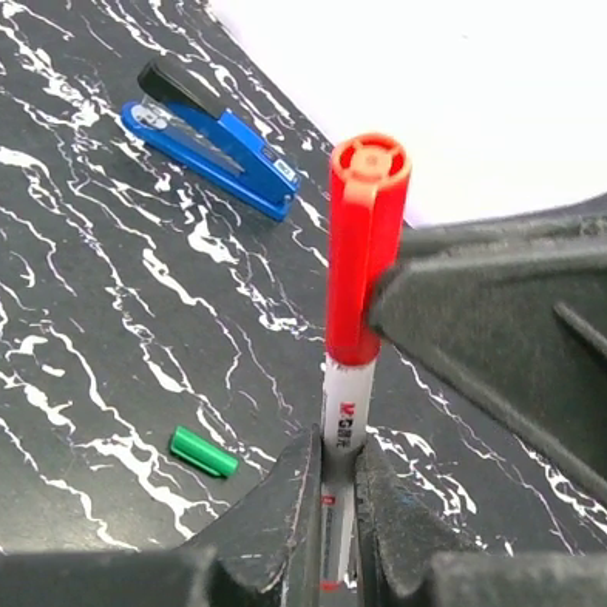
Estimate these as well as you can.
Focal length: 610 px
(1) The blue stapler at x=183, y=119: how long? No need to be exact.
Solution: 14 centimetres.
